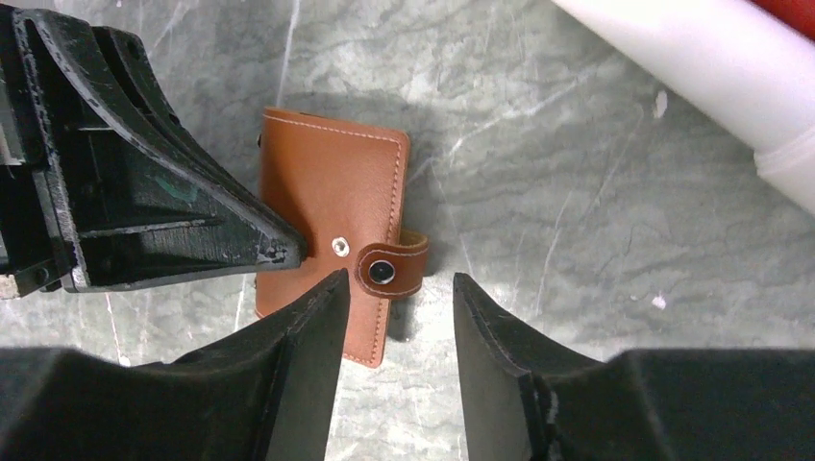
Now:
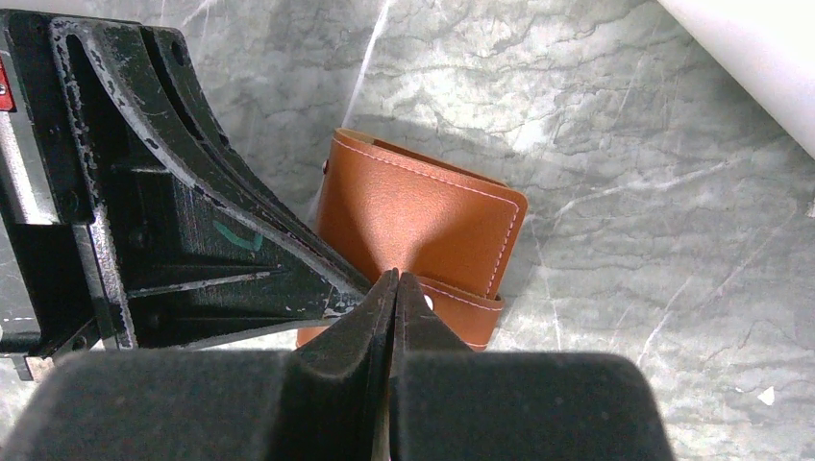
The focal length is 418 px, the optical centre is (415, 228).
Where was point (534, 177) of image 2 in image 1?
[427, 123]
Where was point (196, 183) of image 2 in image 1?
[132, 137]
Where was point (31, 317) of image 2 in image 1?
[1, 251]
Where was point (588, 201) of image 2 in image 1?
[473, 136]
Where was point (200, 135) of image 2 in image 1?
[148, 109]
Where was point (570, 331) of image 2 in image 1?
[479, 263]
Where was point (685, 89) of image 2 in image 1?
[532, 23]
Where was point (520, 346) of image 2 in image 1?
[439, 284]
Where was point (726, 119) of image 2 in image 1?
[569, 43]
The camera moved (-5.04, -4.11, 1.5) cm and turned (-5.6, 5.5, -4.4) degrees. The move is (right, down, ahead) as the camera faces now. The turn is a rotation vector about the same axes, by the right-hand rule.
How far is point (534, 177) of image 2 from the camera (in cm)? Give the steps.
Same point in image 1: (427, 123)
Lens distortion: small
Without the rotation = (427, 123) rotated by (5.6, -5.5, 4.4) degrees = (396, 78)
Parallax in x = 396 − 534 = -138 px
Pixels from centre = 396 − 415 = -19 px
Depth = (focal length × move right − pixels from centre × move ahead) / parallax = (418 × (-5.04) − (-19) × 1.5) / (-138) = (-2106.72 − (-28.5)) / (-138) = -2078.22 / (-138) = 15.1 cm
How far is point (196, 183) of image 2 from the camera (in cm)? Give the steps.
Same point in image 1: (132, 137)
Lens distortion: small
Without the rotation = (132, 137) rotated by (5.6, -5.5, 4.4) degrees = (70, 59)
Parallax in x = 70 − 196 = -126 px
Pixels from centre = 70 − 415 = -345 px
Depth = (focal length × move right − pixels from centre × move ahead) / parallax = (418 × (-5.04) − (-345) × 1.5) / (-126) = (-2106.72 − (-517.5)) / (-126) = -1589.22 / (-126) = 12.6 cm
